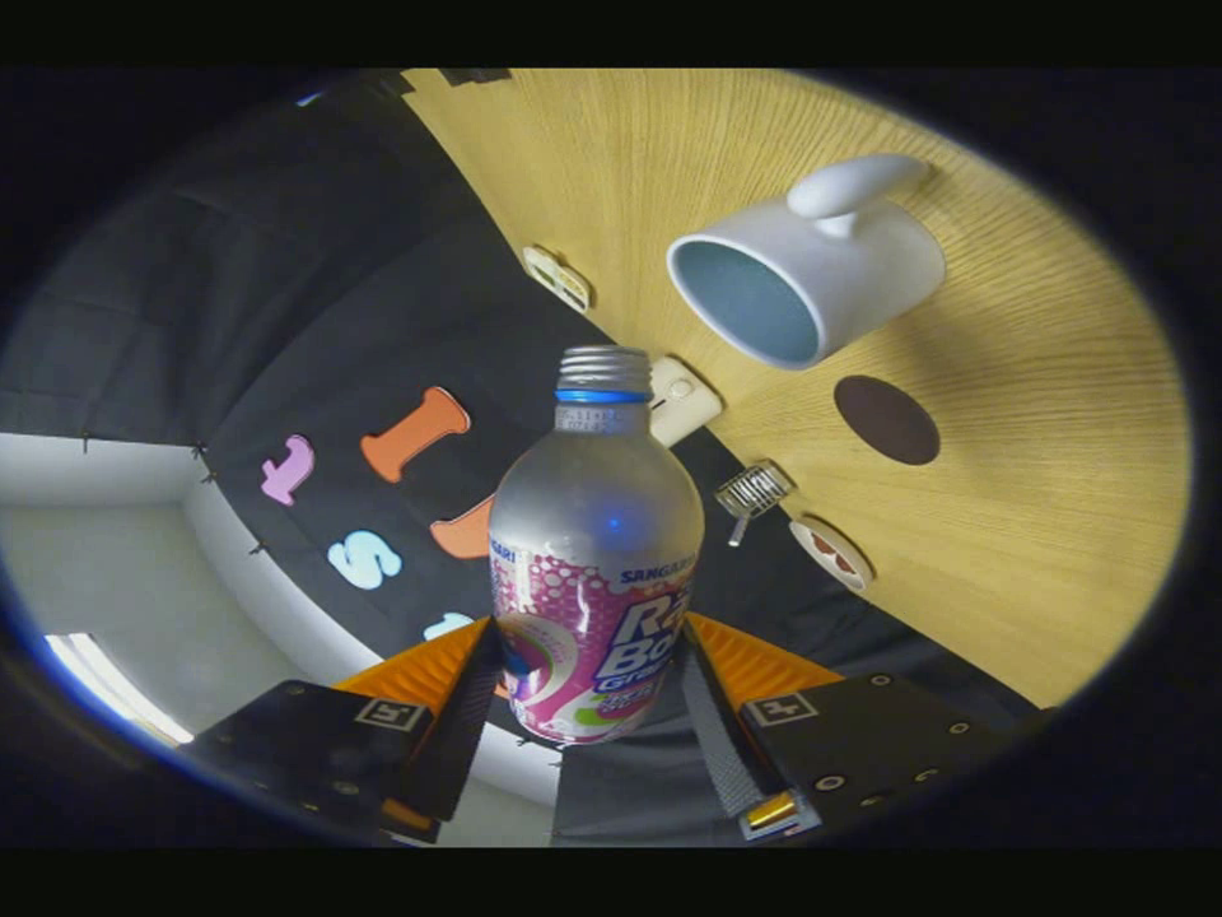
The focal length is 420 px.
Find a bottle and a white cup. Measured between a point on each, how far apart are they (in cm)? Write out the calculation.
Bottle: at (598, 511), depth ≈ 9.8 cm
White cup: at (820, 263), depth ≈ 6.9 cm
Difference across the image ≈ 8.1 cm
Depth difference = 9.8 − 6.9 = 2.9 cm
Distance = √(difference across the image² + depth difference²) = √(8.1² + 2.9²) = 8.6 cm
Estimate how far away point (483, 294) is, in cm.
81.0
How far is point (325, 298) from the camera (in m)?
0.795
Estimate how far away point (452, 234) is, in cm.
76.5
